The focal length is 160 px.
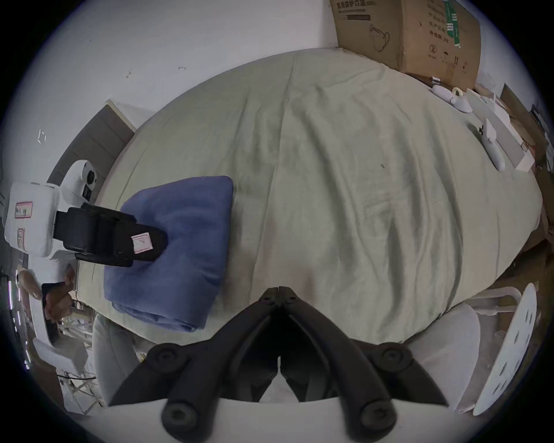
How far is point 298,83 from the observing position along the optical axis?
0.982ft

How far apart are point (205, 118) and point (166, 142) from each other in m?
0.134

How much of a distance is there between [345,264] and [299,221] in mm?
59

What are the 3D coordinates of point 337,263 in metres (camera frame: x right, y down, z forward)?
(0.053, 0.036, 0.134)

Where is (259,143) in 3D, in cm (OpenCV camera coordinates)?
(-2.6, -11.6, 22.4)

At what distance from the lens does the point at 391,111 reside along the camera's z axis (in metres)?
0.195

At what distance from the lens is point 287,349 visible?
7.5 centimetres

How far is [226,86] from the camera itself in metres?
0.443

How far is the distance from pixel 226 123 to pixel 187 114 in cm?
26.5

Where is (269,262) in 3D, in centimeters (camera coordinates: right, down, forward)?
(-0.7, 3.8, 15.0)

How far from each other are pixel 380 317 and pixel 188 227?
0.696 ft

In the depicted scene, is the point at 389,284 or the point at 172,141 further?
the point at 172,141

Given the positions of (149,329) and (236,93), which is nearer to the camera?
(149,329)

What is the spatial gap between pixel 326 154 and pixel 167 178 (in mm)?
284

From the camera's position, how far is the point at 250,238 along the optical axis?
0.165m

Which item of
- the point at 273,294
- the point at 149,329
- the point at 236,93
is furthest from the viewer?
the point at 236,93

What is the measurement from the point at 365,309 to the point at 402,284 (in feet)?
0.134

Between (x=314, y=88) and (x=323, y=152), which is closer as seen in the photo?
(x=323, y=152)

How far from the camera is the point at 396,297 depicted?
0.107 meters

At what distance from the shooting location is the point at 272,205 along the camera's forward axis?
0.174m

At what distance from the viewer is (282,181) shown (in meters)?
0.183

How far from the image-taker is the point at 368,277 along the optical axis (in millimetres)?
122

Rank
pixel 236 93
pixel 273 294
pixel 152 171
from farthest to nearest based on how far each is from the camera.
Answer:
pixel 236 93 → pixel 152 171 → pixel 273 294
